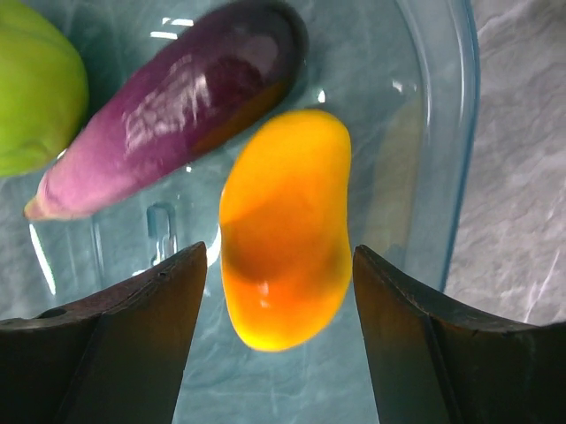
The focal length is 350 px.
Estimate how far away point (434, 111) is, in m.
0.171
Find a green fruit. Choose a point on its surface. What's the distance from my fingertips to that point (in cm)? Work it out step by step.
Where the fingertips would meet: at (277, 253), depth: about 14.9 cm
Green fruit: at (44, 86), depth: about 13.9 cm
Ahead = object depth - fingertip depth = 13.9 - 14.9 = -1.0 cm
Right of the fingertips: about -9.4 cm
Down from the fingertips: about -6.9 cm
Distance = sqrt(ahead^2 + right^2 + down^2) = sqrt((-1.0)^2 + (-9.4)^2 + (-6.9)^2) = 11.7 cm
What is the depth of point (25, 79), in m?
0.132
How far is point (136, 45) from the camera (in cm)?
17.1
